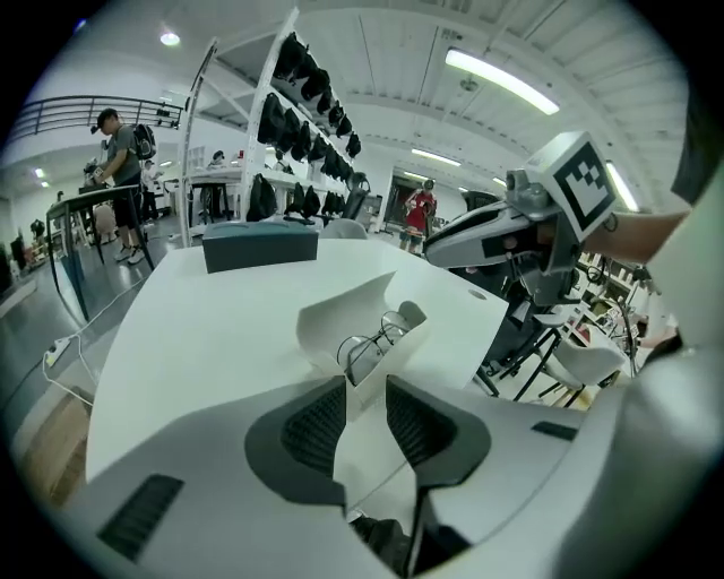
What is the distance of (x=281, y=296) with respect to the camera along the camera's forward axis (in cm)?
25.5

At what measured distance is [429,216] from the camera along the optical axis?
1.67 meters

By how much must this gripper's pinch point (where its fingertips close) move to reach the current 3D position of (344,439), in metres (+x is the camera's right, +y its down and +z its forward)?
(-0.025, 0.063, 0.000)

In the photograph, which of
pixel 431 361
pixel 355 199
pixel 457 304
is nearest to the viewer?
pixel 431 361

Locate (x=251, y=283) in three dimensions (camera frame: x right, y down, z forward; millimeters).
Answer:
(-201, -15, 268)

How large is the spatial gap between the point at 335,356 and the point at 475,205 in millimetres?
792

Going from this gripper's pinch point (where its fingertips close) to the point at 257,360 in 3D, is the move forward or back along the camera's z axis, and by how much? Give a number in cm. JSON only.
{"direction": "forward", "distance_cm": 4.3}

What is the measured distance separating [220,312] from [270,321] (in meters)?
0.08

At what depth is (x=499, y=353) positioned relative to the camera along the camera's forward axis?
35.50 inches

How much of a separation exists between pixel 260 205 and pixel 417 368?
92.9 cm

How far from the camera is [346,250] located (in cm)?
55.2

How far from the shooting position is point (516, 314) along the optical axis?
0.99 metres

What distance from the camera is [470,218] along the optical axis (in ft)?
0.60

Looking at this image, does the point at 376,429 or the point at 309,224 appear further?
the point at 309,224

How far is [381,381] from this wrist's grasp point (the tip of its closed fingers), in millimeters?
59

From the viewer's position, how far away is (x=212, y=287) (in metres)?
0.23

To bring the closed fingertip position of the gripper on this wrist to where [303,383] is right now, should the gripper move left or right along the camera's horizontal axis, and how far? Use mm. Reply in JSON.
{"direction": "left", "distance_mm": 67}

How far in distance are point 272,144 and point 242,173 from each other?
0.767ft

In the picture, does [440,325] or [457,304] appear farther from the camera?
[457,304]

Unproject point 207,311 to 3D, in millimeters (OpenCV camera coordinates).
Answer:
(-218, 27, 185)

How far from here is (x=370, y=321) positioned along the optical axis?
9.52 inches

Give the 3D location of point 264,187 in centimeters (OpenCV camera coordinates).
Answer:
(-50.7, -52.3, 70.2)

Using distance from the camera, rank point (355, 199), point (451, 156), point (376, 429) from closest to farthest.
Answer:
point (376, 429), point (355, 199), point (451, 156)

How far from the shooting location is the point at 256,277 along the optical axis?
0.937ft

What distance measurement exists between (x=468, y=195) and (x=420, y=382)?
0.78m

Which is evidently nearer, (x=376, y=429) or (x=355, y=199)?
(x=376, y=429)

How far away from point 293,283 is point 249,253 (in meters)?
0.12
